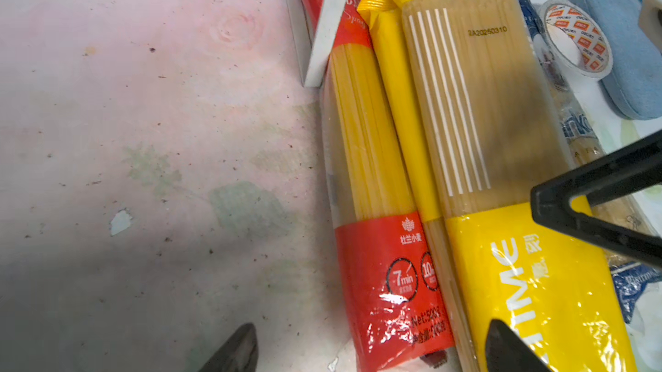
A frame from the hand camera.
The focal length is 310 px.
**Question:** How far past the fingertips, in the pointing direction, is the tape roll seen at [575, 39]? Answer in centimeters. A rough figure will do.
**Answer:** 30 cm along the approach axis.

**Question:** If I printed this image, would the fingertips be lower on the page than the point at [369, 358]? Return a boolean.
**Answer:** False.

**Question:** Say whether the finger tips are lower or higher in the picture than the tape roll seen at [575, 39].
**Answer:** In the picture, the finger tips appear lower than the tape roll seen at [575, 39].

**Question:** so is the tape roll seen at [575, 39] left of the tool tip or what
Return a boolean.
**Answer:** False

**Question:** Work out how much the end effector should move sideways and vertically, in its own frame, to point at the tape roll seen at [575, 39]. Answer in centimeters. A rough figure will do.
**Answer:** You'd move 23 cm to the right and 4 cm up.

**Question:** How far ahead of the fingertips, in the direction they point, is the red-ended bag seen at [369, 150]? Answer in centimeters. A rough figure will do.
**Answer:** 10 cm.

